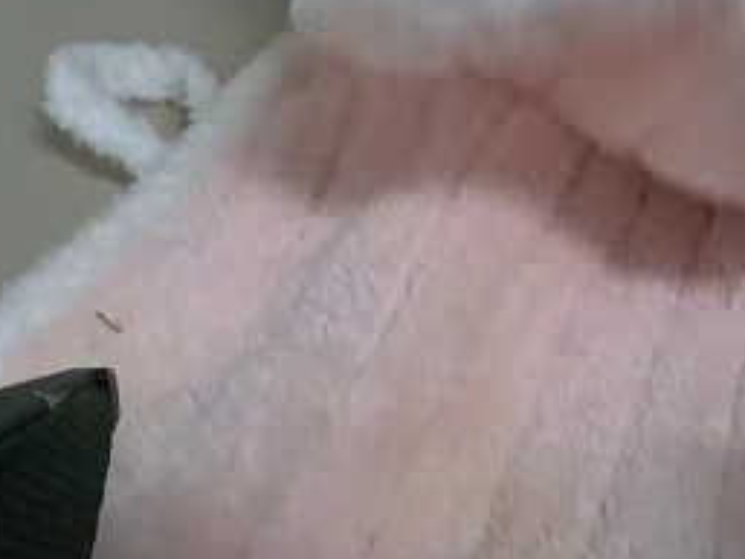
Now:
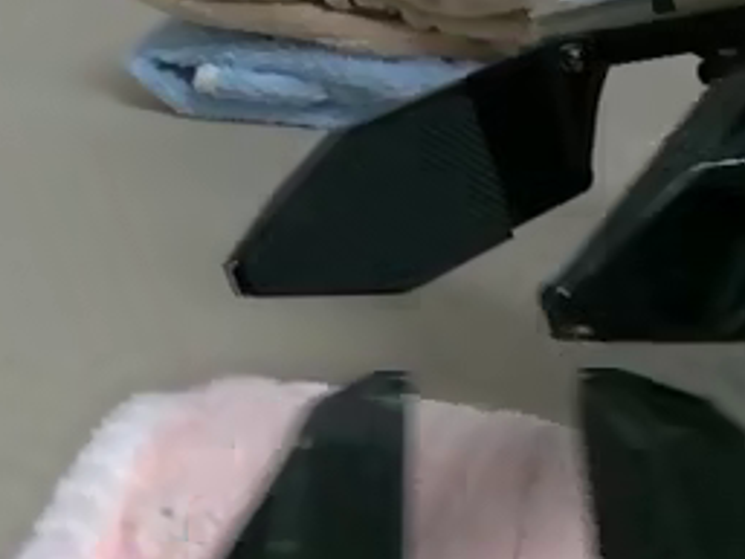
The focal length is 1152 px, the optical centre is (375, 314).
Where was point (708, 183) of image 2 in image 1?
moved
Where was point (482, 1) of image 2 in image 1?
out of view
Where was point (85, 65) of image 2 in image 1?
out of view
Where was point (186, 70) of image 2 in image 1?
out of view
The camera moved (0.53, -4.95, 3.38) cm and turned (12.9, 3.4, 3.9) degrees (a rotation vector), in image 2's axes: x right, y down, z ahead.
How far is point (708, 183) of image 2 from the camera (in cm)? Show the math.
Same point in image 1: it moved, so can't triangulate
Depth by eye ≈ 12.0 cm
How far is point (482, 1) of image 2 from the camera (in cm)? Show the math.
Same point in image 1: out of view, so can't triangulate
Depth by eye ≈ 36.7 cm
